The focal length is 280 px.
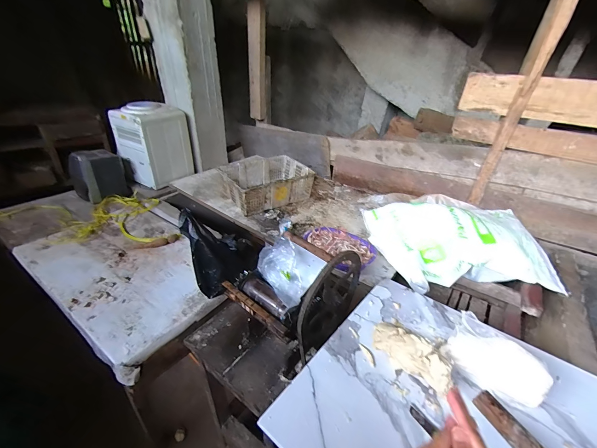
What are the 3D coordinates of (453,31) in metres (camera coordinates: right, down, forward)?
(1.141, -1.416, 2.073)

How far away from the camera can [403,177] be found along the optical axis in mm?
1687

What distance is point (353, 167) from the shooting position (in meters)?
1.796

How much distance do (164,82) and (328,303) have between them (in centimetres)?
169.5

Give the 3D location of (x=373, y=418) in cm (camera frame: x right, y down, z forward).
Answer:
(13.2, 34.0, 49.2)

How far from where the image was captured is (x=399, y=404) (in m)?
0.508

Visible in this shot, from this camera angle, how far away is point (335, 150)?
1.812 m

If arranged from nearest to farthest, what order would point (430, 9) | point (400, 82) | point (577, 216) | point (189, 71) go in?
point (577, 216) < point (189, 71) < point (430, 9) < point (400, 82)

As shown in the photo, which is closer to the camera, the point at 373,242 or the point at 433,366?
the point at 433,366

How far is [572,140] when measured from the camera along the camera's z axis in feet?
3.962

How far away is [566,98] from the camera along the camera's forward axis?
116.2cm

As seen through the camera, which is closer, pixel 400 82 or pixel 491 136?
pixel 491 136

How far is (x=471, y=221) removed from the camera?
1.098 metres

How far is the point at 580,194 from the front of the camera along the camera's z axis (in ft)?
4.179

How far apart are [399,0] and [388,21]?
0.481 ft

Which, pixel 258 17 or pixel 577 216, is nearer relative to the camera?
pixel 577 216

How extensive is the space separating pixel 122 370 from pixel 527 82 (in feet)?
5.989

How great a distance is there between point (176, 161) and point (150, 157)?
17.1 centimetres

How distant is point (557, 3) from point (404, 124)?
1.598 metres

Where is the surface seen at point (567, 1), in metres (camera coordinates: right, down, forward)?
(0.969, -0.803, 1.013)

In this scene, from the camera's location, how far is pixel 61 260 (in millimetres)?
1112

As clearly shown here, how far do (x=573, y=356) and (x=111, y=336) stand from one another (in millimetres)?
1413

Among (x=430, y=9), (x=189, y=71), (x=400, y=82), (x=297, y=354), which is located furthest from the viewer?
(x=400, y=82)
